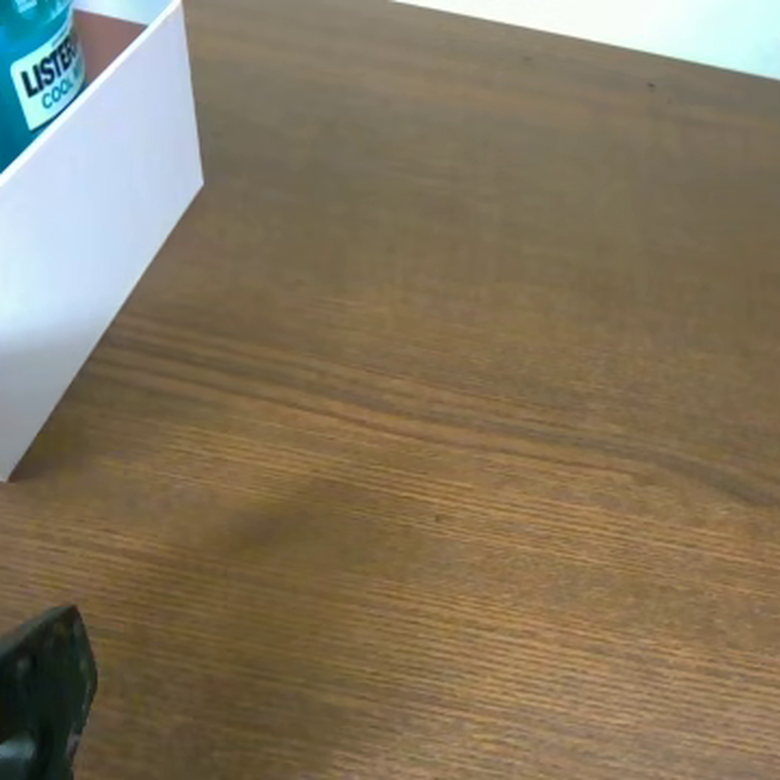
In the tool frame, where vertically is the teal mouthwash bottle at (5, 42) compared with the gripper's line of pointing? Use inches. Leave out the unit. Count up as positive.
+3.1
Is the teal mouthwash bottle at (5, 42) still farther away than 4 in along the line the tool tip is pointing? Answer yes or no.
Yes
Quick one: is the teal mouthwash bottle at (5, 42) leftward of the tool tip? Answer yes or no.
Yes
